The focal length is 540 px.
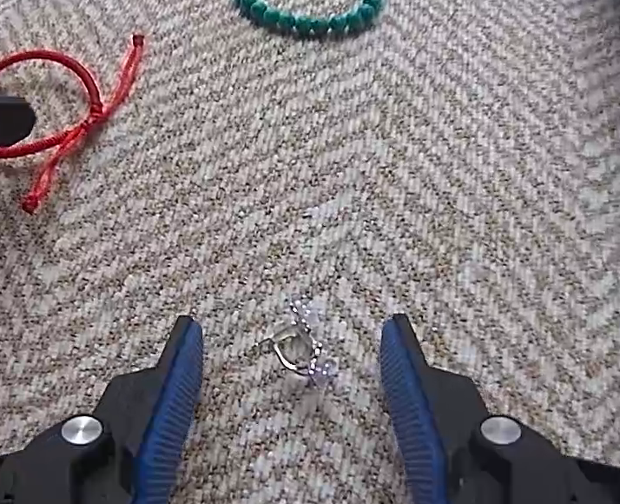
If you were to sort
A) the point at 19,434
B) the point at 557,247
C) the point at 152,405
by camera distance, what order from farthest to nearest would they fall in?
the point at 557,247 > the point at 19,434 > the point at 152,405

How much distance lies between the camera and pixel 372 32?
0.170 m

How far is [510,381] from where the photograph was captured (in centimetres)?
12.6

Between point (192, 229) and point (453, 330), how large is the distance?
74 millimetres

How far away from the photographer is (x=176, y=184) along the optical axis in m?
0.147

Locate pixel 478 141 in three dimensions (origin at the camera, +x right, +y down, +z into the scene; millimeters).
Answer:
(51, -33, 153)

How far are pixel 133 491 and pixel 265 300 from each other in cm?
6.9

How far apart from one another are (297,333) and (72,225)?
0.071m

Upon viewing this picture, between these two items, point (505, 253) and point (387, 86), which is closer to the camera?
point (505, 253)

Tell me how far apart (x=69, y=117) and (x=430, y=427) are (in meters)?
0.142

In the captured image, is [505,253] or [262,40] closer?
[505,253]

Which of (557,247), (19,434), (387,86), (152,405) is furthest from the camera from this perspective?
(387,86)

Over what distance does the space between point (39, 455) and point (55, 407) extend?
0.058 m

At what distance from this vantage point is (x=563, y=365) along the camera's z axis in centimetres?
12.8

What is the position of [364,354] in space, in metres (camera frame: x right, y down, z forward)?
(0.013, 0.025, 0.130)

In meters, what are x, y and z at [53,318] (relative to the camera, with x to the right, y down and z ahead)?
(-0.069, 0.019, 0.132)

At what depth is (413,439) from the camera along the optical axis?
0.301ft

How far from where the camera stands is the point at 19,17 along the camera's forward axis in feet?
0.581

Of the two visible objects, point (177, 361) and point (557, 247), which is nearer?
point (177, 361)

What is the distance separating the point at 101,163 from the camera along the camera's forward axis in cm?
15.0

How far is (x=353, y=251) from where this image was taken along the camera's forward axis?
0.460ft

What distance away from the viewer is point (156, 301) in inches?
5.29

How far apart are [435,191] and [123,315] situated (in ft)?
0.299
